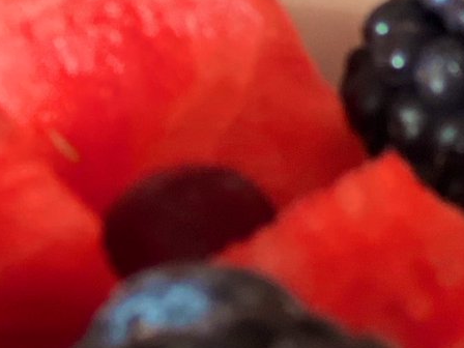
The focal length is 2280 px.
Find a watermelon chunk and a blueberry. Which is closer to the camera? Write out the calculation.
Watermelon chunk: pixel (152, 53), depth ≈ 18.8 cm
Blueberry: pixel (186, 303), depth ≈ 13.6 cm
Comparison: 13.6 < 18.8
Closer: blueberry
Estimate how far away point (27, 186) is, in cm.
16.5
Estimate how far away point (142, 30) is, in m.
0.190
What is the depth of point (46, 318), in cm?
16.4
